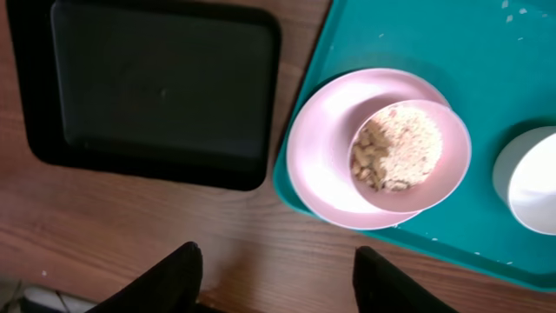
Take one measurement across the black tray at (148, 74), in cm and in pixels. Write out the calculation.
Physical span ≈ 27.4 cm
Edge pixels: (18, 73), (272, 101)
Span in pixels = √((272 − 18)² + (101 − 73)²) = 256 px
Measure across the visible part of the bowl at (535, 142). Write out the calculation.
Physical span ≈ 10.2 cm
Edge pixels: (524, 133), (524, 225)
Span in pixels = 225 − 133 = 92 px
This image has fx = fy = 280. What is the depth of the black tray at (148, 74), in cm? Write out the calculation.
Distance = focal length × physical span ÷ span in pixels = 280 × 27.4 ÷ 256 = 30.0 cm
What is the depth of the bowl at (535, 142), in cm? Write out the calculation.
Distance = focal length × physical span ÷ span in pixels = 280 × 10.2 ÷ 92 = 31.0 cm
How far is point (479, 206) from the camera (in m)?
0.344
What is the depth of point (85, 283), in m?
0.419
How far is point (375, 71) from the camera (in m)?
0.284
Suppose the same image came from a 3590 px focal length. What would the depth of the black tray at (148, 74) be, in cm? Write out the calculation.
Distance = focal length × physical span ÷ span in pixels = 3590 × 27.4 ÷ 256 = 384.2 cm
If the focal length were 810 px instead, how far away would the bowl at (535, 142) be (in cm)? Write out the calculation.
Distance = focal length × physical span ÷ span in pixels = 810 × 10.2 ÷ 92 = 89.8 cm
